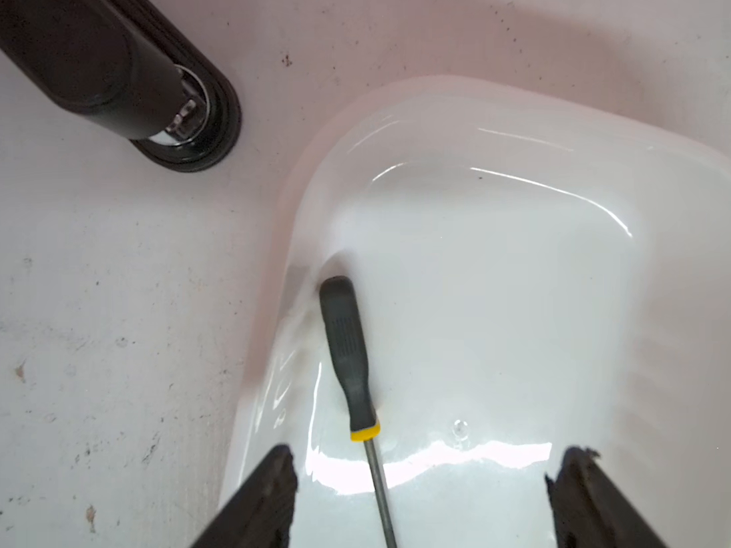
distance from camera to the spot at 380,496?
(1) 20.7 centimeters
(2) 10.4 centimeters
1
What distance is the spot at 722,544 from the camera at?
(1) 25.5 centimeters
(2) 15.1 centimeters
2
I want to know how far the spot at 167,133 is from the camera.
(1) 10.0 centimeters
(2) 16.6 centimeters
2
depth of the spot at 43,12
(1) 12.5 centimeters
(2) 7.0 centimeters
1
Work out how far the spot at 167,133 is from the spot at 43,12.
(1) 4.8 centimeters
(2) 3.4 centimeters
1
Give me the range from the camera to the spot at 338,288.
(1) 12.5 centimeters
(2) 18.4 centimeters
2
